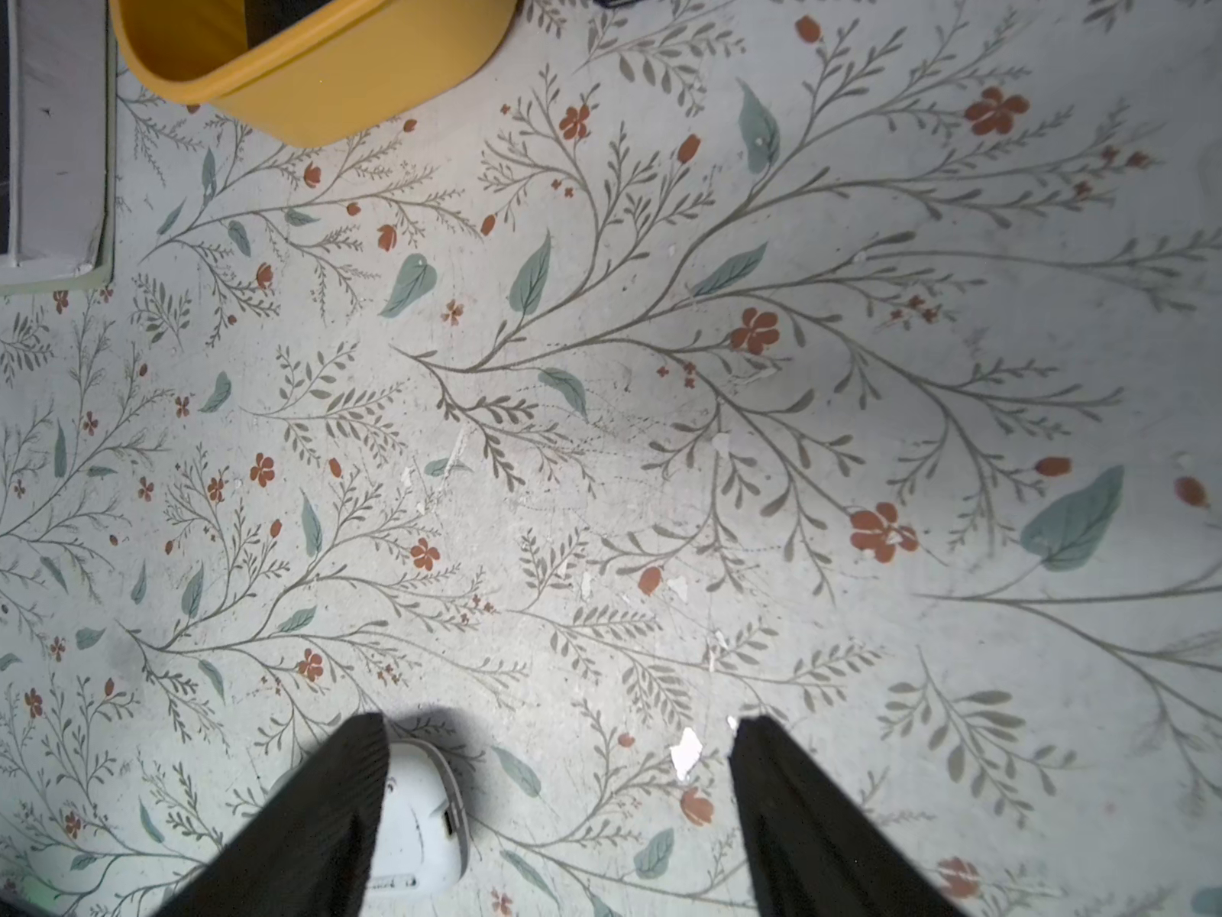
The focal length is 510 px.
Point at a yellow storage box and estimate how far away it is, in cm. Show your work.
Location: (365, 59)
Opposite edges: (134, 73), (471, 73)
Size in pixels = 471 - 134 = 337 px
Actual size ≈ 13.0 cm
Depth = focal length * actual size / size in pixels = 510 * 13.0 / 337 = 19.7 cm
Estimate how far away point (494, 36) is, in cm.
21.3
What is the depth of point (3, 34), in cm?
27.2
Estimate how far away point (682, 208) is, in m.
0.20
